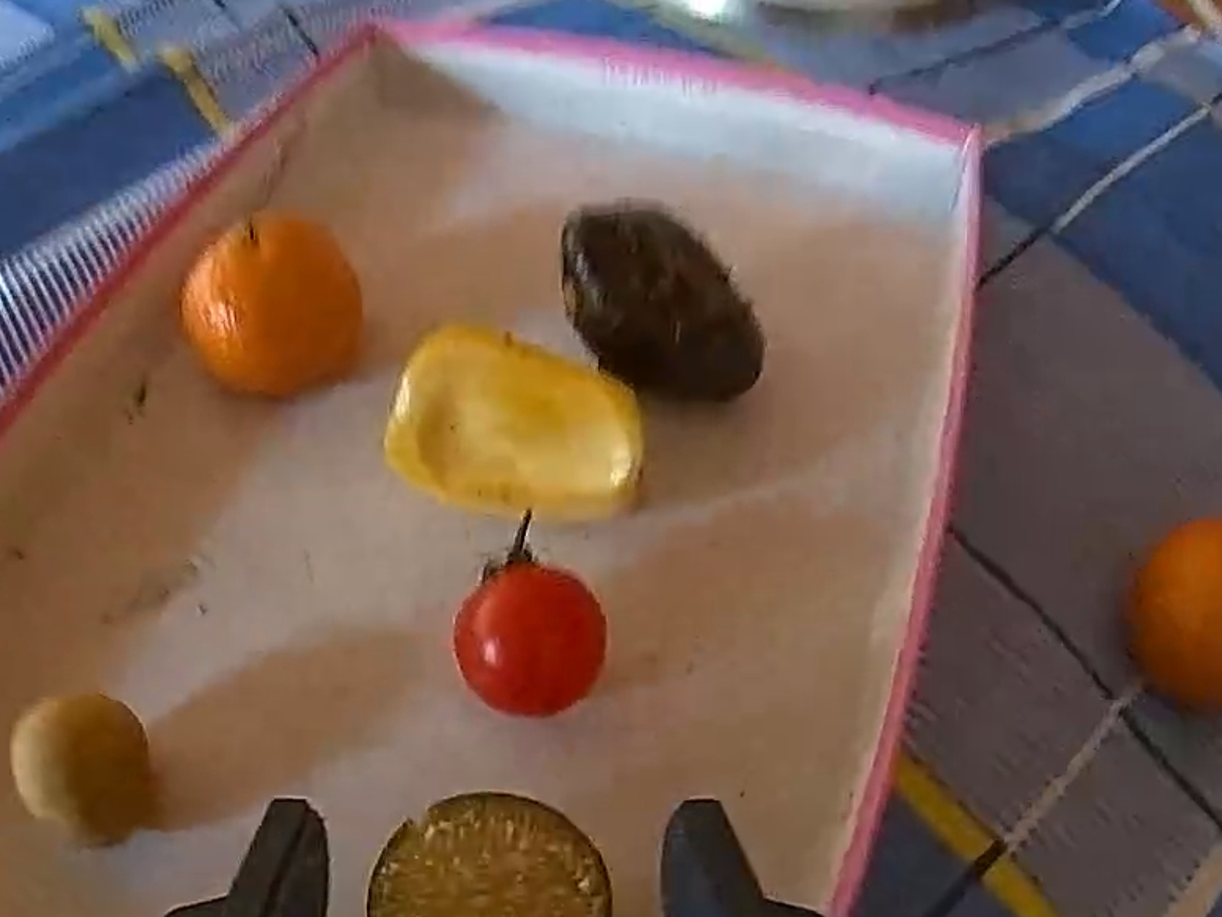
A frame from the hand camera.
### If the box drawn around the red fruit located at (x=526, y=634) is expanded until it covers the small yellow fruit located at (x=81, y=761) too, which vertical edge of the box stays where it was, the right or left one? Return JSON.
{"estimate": "right"}

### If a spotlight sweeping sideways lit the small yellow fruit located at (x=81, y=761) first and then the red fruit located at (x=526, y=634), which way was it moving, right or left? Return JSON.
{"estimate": "right"}

